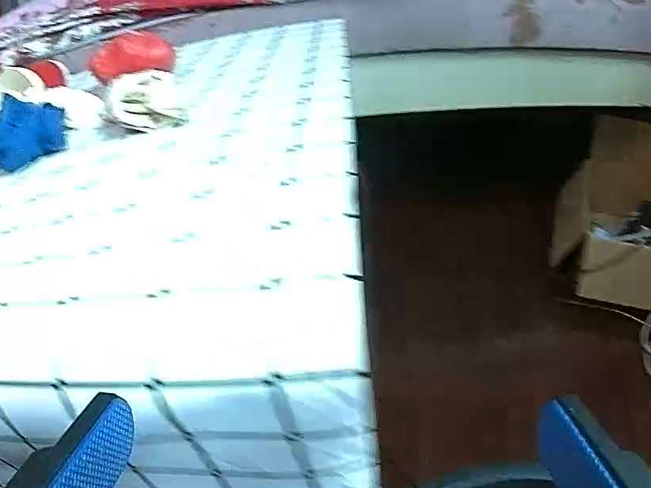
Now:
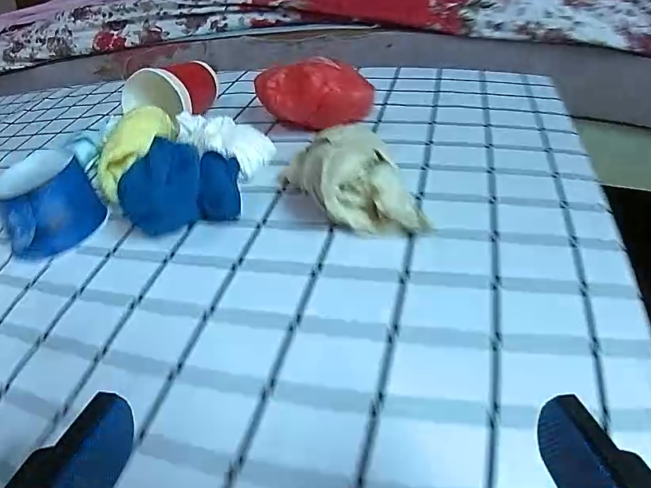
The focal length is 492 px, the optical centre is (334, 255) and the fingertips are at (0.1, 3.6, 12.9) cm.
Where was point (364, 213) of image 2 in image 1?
[145, 116]
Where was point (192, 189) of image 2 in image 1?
[33, 131]
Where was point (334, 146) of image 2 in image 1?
[124, 79]
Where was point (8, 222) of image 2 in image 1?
out of view
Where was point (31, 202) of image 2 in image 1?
out of view
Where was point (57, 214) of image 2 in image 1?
out of view
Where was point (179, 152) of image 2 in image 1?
[23, 107]
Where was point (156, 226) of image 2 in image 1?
[9, 160]
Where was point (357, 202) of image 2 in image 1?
[139, 109]
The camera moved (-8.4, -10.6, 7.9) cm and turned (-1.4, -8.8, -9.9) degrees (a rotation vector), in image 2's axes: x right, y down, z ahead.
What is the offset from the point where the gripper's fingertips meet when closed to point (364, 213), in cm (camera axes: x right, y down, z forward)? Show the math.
Match in image 1: (145, 116)
Lens distortion: too large to triangulate
Estimated depth ~ 27.3 cm
Right of the camera = (x - centre x) * depth / focal length = (364 - 334) * 27.3 / 492 = 1.7 cm
Down from the camera = (y - centre y) * depth / focal length = (213 - 255) * 27.3 / 492 = -2.3 cm
From the fingertips = (right, down, depth) - fingertips = (1.7, -2.3, 27.3) - (0.1, 3.6, 12.9) = (1.6, -5.9, 14.4) cm
Would closing now pinch that exact spot? no
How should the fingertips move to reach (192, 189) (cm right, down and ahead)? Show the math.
Match in image 1: (33, 131)
Lens distortion: too large to triangulate
Estimated depth ~ 27.8 cm
Right of the camera ~ -8.3 cm
Down from the camera ~ -3.9 cm
From the fingertips = (right, down, depth) - fingertips = (-8.3, -3.9, 27.8) - (0.1, 3.6, 12.9) = (-8.4, -7.5, 14.9) cm
Would closing now pinch that exact spot? no
